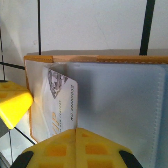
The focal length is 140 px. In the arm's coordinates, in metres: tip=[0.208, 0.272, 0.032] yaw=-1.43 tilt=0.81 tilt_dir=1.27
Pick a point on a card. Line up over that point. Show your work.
Card: at (60, 105)
Going straight down, the gripper lands at: (90, 127)
Error right in the image ≈ -0.018 m
Error up in the image ≈ 0.018 m
Image right, in the arm's axes = (cos(yaw), sin(yaw)) = (cos(-1.43), sin(-1.43)) = (0.140, -0.990)
Image up, in the arm's axes = (-sin(yaw), cos(yaw)) = (0.990, 0.140)
Move = error right × image right + error up × image up = -0.018 × (0.140, -0.990) + 0.018 × (0.990, 0.140) = (0.015, 0.020) m
Target = tip + move = (0.208, 0.272) + (0.015, 0.020) = (0.223, 0.292) m
Length of the move = √(0.015² + 0.020²) = 0.025 m
Lined up to begin with (within 0.02 m)? 0.025 ≥ 0.02, so no
